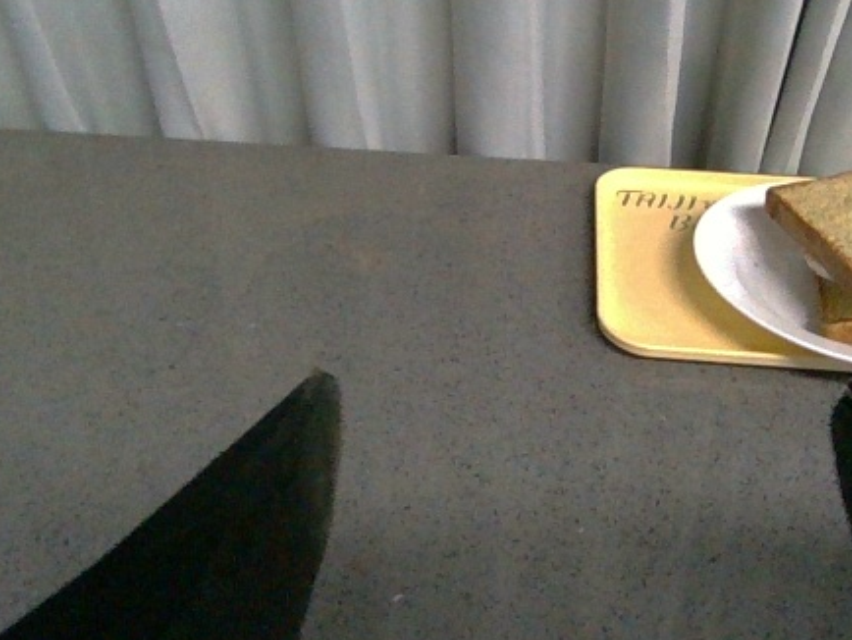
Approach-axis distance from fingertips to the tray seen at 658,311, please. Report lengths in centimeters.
34.3
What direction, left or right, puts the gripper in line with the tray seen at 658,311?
right
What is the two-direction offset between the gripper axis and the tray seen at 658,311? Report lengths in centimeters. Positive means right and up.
[8.8, -23.1]
